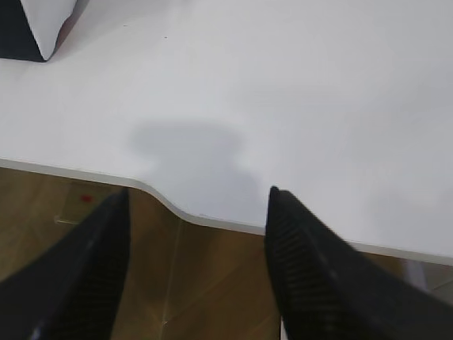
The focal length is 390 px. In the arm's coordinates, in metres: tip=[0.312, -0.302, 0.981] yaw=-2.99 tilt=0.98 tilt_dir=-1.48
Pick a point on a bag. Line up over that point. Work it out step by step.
Bag: pixel (8, 6)
Going straight down, the gripper lands at: (171, 309)
Error right in the picture ≈ -0.150 m
Error up in the picture ≈ 0.239 m
Picture right, in the arm's axes = (cos(yaw), sin(yaw)) = (cos(-2.99), sin(-2.99)) = (-0.989, -0.151)
Picture up, in the arm's axes = (-sin(yaw), cos(yaw)) = (0.151, -0.989)
Move = error right * picture right + error up * picture up = -0.150 * (-0.989, -0.151) + 0.239 * (0.151, -0.989) = (0.184, -0.214) m
Goal = tip + move = (0.312, -0.302) + (0.184, -0.214) = (0.496, -0.516) m
Length of the move = sqrt(0.184^2 + (-0.214)^2) = 0.282 m
Lined up to begin with (within 0.02 m)? 0.282 >= 0.02, so no
